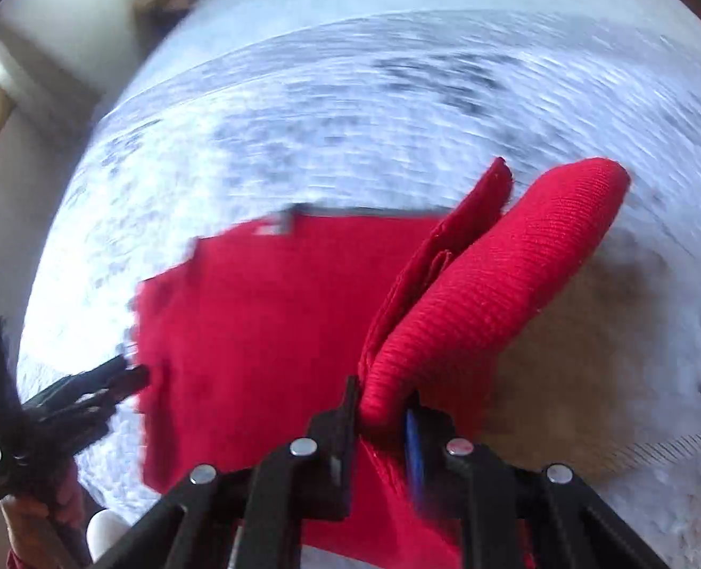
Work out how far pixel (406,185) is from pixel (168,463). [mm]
approx 362 millimeters
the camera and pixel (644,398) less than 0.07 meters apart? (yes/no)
No
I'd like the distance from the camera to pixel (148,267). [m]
Roughly 0.360 meters from the viewpoint.
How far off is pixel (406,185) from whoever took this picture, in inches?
Approximately 11.8 inches.
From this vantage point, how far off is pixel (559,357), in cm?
That's 20.0 centimeters.
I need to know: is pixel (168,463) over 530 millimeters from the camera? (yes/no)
No
